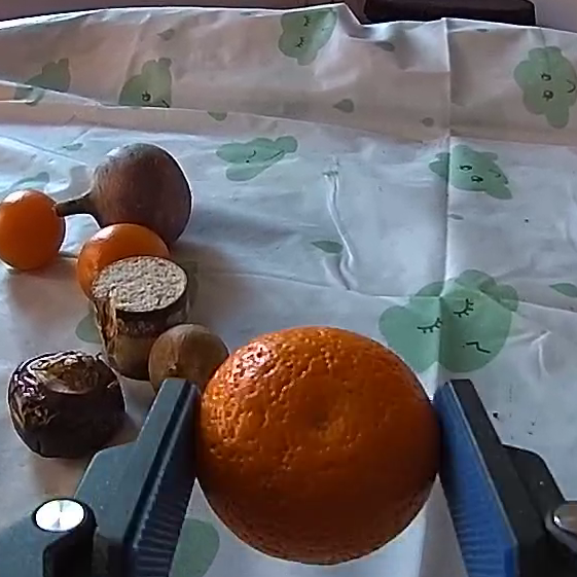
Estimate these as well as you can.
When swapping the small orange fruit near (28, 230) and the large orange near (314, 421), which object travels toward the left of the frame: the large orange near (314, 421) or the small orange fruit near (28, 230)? the large orange
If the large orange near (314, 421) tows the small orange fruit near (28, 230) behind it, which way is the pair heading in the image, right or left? right
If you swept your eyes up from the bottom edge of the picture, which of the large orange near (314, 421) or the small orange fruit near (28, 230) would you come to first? the large orange
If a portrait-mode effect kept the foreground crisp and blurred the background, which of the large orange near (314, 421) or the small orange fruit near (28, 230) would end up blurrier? the small orange fruit
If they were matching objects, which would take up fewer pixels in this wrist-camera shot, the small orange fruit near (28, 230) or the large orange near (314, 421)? the small orange fruit
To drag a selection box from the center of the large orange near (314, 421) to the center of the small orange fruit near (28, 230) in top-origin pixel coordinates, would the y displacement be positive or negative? negative
